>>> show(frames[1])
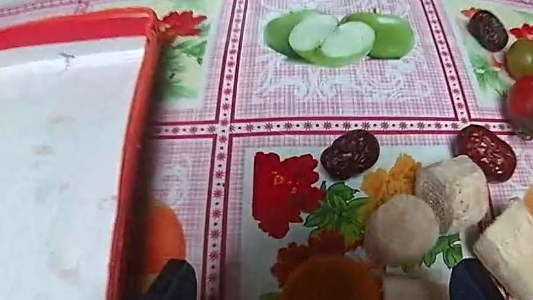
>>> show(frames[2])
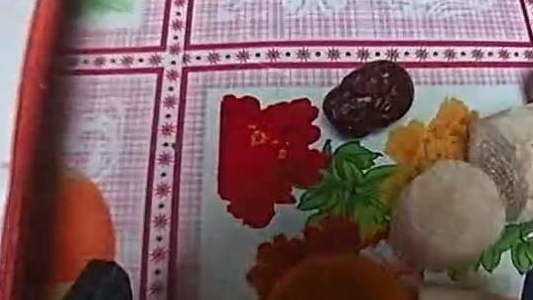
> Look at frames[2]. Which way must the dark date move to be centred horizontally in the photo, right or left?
left
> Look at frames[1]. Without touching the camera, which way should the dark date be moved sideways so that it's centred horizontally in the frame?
left
